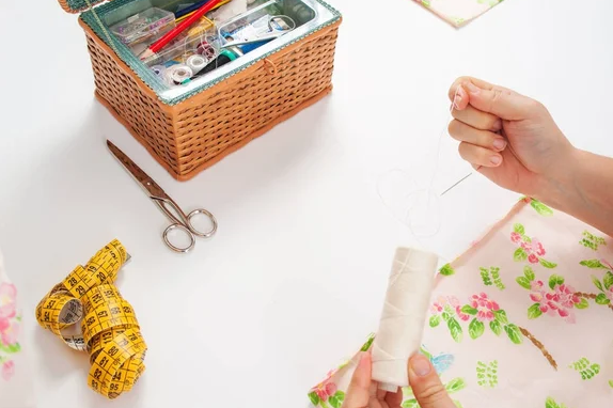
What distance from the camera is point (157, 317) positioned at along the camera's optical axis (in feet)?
2.26

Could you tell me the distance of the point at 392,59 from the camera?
40.2 inches

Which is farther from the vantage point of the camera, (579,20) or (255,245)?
(579,20)

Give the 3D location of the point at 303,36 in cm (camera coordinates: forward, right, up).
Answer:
(80, 0, 22)

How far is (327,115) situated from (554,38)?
1.56 ft

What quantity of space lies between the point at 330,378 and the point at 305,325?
0.07 m

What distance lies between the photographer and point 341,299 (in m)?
0.73

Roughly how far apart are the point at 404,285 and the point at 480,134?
0.85 feet

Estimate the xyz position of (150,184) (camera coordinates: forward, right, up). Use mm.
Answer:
(783, -202, 25)

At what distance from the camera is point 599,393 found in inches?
26.9

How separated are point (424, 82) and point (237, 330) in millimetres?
527

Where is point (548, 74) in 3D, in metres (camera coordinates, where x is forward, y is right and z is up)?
(1.02, 0.41, 0.22)

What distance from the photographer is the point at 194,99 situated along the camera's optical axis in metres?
0.72

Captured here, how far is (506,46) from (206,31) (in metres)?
0.54

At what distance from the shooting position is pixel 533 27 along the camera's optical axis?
3.61 ft

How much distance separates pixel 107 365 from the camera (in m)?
0.61

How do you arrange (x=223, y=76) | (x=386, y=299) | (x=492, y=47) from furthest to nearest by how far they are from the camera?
(x=492, y=47) > (x=223, y=76) > (x=386, y=299)

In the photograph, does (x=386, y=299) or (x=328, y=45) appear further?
(x=328, y=45)

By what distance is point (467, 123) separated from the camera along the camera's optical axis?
750 millimetres

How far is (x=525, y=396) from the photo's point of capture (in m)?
0.68

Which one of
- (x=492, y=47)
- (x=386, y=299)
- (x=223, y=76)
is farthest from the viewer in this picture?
(x=492, y=47)

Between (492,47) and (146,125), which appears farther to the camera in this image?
(492,47)

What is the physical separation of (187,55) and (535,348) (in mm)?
584
